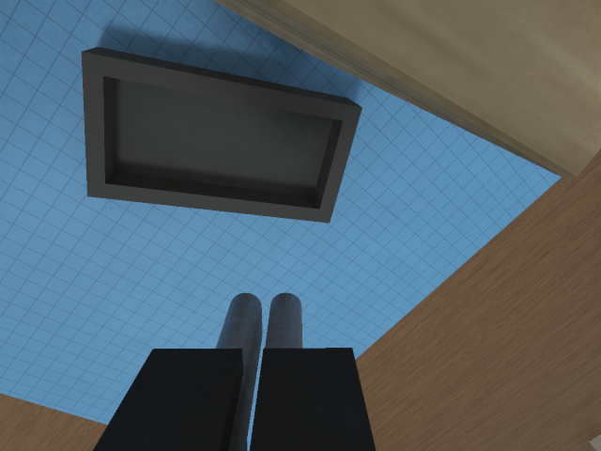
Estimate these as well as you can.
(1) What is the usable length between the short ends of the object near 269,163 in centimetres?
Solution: 11cm
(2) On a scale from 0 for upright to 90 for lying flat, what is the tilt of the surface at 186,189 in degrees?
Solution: 2 degrees
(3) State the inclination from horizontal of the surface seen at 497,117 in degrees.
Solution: 0 degrees
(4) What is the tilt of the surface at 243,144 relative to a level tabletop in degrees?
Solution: 0 degrees
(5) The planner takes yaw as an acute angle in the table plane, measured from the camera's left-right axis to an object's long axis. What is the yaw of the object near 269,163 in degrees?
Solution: 13 degrees
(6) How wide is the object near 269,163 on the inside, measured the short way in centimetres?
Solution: 5cm
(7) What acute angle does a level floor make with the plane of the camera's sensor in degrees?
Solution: 31 degrees
